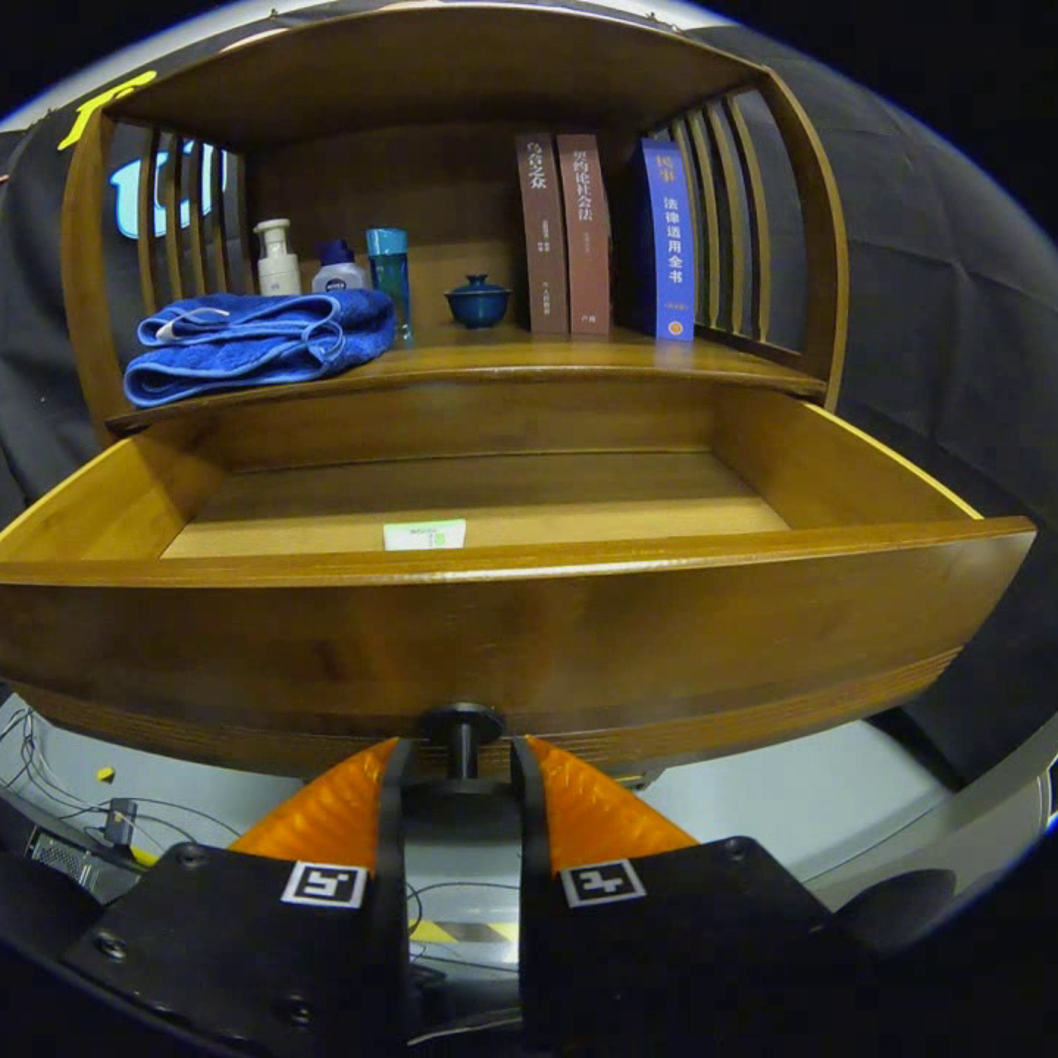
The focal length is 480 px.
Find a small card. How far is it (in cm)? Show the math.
Location: (423, 535)
Edge pixels: (383, 537), (464, 533)
Size in the image = sqrt((464 - 383)**2 + (537 - 533)**2) = 81 px
Physical size ~ 5.7 cm
Depth = focal length * physical size / size in the image = 480 * 5.7 / 81 = 33.8 cm
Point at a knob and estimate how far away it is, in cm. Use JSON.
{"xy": [462, 728], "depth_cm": 13.4}
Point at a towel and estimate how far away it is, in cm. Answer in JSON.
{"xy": [257, 341], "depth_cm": 26.4}
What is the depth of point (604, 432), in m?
0.42
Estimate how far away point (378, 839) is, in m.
0.08
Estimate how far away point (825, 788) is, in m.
0.47
